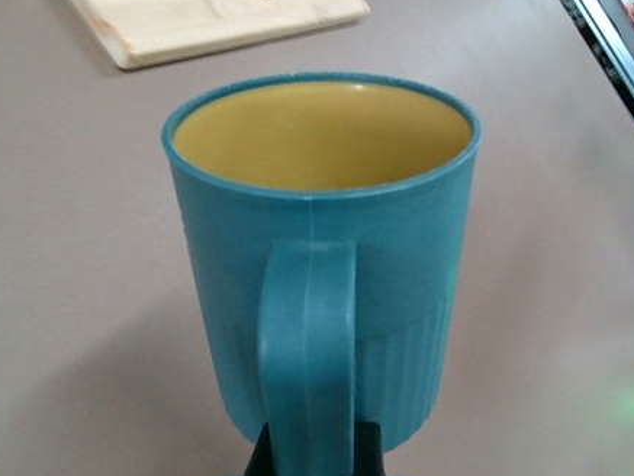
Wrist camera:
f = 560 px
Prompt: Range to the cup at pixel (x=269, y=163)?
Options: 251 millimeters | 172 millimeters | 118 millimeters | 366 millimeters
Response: 172 millimeters

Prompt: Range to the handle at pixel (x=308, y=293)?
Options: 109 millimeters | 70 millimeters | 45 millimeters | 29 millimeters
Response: 109 millimeters

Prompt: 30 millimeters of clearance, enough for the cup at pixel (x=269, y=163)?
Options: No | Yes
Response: No

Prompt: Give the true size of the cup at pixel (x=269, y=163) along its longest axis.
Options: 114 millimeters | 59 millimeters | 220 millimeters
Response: 114 millimeters

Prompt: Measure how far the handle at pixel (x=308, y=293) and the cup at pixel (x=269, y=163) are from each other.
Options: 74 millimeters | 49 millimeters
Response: 74 millimeters

